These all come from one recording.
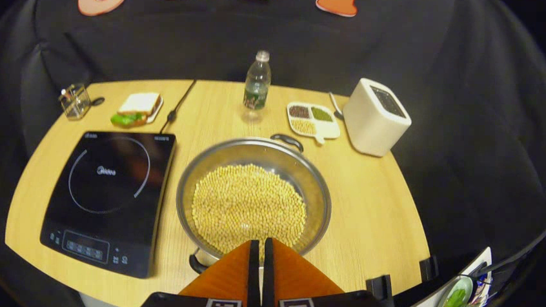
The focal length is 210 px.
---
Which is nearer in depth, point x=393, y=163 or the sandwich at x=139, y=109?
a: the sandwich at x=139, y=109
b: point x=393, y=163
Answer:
a
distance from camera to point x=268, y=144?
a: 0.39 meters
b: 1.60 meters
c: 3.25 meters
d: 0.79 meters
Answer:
a
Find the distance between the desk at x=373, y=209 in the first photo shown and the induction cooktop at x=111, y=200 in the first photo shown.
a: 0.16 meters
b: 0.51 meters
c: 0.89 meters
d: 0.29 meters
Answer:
b
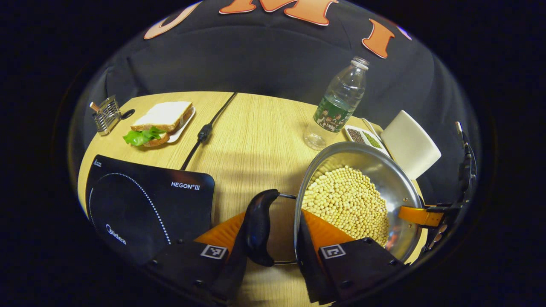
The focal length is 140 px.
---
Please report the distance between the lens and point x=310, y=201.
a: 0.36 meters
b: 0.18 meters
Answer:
b
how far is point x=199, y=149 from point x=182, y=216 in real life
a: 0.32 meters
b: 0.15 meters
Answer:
b
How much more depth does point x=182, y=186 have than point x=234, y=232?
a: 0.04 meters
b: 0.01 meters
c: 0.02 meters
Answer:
c
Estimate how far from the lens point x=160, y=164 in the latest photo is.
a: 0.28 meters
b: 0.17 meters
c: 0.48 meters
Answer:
b
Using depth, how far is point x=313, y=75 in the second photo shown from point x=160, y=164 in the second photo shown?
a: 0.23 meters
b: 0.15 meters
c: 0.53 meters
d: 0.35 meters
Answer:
c
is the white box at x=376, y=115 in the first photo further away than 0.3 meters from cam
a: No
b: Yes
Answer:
b
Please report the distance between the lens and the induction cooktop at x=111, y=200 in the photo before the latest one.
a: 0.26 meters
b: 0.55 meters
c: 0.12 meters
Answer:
a
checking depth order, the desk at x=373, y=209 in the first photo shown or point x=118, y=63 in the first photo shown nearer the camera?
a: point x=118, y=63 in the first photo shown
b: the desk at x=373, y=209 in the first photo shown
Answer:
b
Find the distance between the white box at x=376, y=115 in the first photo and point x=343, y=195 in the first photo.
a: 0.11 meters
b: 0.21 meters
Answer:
b
